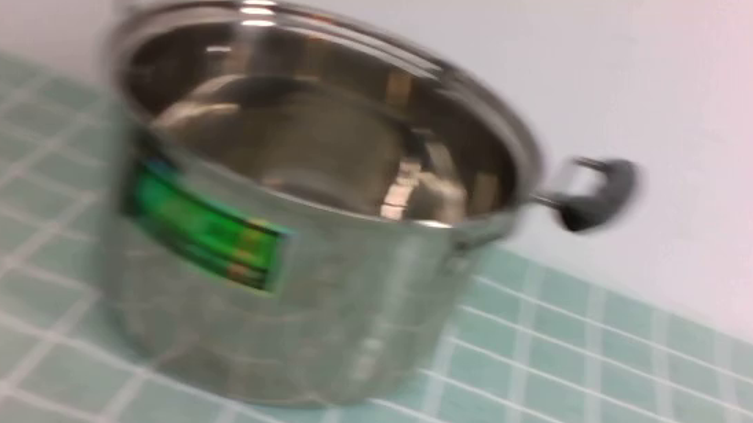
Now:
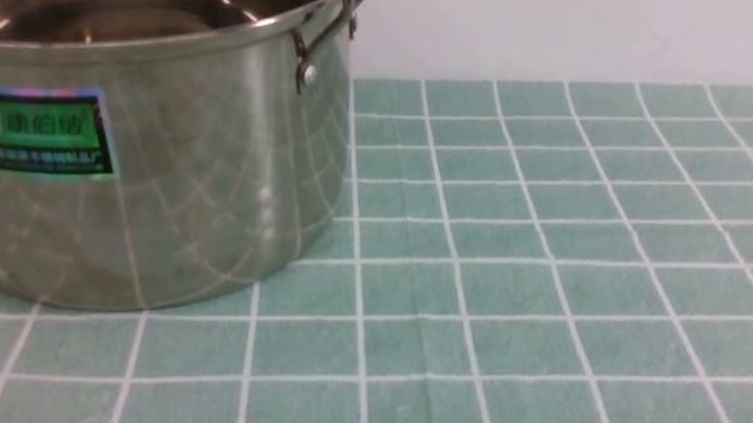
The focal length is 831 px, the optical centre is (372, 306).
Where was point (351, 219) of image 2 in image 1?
[431, 373]
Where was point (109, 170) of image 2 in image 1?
[259, 288]
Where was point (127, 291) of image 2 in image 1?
[228, 381]
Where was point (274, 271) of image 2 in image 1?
[352, 402]
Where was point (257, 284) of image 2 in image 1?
[334, 409]
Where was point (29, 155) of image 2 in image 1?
[206, 254]
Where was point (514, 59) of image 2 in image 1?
[621, 271]
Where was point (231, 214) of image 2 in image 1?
[339, 350]
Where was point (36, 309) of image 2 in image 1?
[147, 364]
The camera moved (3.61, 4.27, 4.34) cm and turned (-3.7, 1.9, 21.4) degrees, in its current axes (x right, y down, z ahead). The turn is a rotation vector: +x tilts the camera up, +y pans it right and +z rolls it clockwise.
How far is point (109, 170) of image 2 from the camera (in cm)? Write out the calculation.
In image 1: (259, 288)
Lens distortion: small
Without the rotation = (259, 288) rotated by (3.7, -1.9, -21.4) degrees = (222, 283)
Shift in x = 222 − 109 = 113 px
Pixels from centre = 222 − 372 = -150 px
Depth = (focal length × move right − pixels from centre × move ahead) ÷ shift = (831 × 3.61 − (-150) × 4.34) ÷ 113 = (2999.91 − (-651)) ÷ 113 = 3650.91 ÷ 113 = 32.3 cm
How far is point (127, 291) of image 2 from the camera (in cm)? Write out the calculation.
In image 1: (228, 381)
Lens distortion: small
Without the rotation = (228, 381) rotated by (3.7, -1.9, -21.4) degrees = (228, 381)
Shift in x = 228 − 127 = 101 px
Pixels from centre = 228 − 372 = -144 px
Depth = (focal length × move right − pixels from centre × move ahead) ÷ shift = (831 × 3.61 − (-144) × 4.34) ÷ 101 = (2999.91 − (-624.96)) ÷ 101 = 3624.87 ÷ 101 = 35.9 cm
